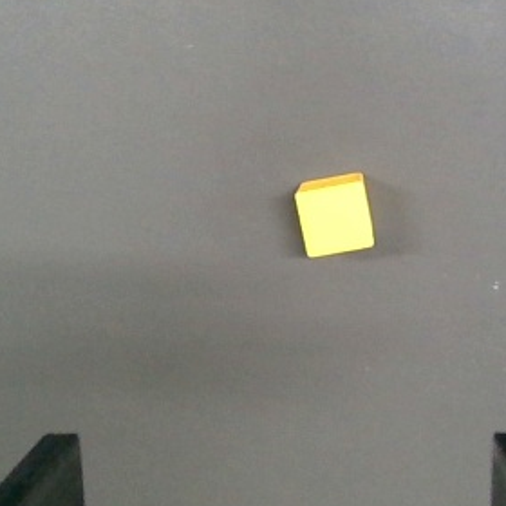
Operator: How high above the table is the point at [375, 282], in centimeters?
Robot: Its height is 0.0 cm.
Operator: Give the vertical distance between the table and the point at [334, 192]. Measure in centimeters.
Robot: Its height is 5.1 cm.
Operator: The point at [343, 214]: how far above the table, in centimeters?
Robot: It's 5.1 cm up.
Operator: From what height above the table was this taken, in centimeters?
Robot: It's 55.3 cm up.
